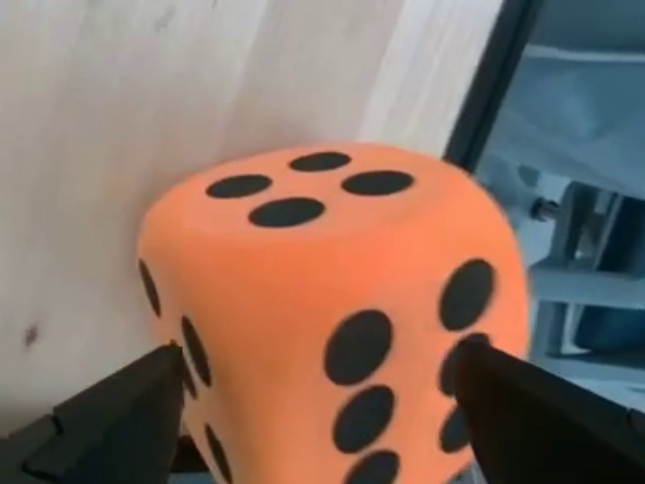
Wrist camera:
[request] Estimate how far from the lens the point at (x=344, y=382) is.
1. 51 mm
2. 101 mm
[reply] 2
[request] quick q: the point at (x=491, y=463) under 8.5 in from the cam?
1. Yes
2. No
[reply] 1
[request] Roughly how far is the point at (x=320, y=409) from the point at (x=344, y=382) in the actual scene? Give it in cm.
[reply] 0.7 cm.
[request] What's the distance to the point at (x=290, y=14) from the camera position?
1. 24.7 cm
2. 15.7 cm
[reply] 2
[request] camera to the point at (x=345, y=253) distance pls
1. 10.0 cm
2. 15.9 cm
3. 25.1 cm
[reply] 1
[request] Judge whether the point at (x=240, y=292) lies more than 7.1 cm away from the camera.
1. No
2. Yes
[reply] 2
